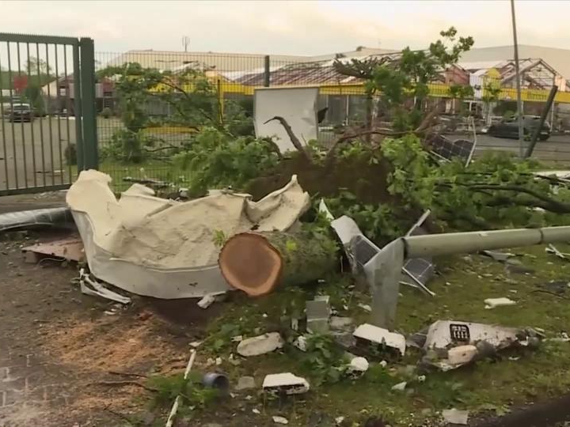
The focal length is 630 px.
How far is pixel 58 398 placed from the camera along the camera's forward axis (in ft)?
10.6

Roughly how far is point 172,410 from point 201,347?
2.64ft

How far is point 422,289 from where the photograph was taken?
483cm

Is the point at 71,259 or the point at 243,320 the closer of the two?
the point at 243,320

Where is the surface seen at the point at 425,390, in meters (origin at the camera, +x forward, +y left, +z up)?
(3.31, -0.75, -0.94)

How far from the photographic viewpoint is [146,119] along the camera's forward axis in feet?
32.4

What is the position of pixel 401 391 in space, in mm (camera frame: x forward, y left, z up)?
(3276, -615, -940)

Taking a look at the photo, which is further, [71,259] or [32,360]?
[71,259]

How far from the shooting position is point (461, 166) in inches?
297

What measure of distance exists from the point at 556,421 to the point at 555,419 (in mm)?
12

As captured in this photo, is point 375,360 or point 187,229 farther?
point 187,229

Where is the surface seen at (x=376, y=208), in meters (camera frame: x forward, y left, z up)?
(5.59, -0.82, 0.05)

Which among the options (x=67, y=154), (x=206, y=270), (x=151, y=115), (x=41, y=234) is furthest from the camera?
(x=151, y=115)

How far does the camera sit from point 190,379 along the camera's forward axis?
328cm

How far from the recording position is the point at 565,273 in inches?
218

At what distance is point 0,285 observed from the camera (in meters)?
4.99

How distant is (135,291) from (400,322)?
1.92 metres

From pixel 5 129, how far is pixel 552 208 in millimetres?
6426

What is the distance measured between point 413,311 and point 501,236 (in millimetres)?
809

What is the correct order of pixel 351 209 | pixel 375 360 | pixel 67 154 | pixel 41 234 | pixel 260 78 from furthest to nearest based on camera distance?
pixel 260 78 > pixel 67 154 > pixel 41 234 > pixel 351 209 > pixel 375 360

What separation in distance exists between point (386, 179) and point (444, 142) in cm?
354

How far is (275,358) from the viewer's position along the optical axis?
3.63m

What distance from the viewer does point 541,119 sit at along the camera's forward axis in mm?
12738
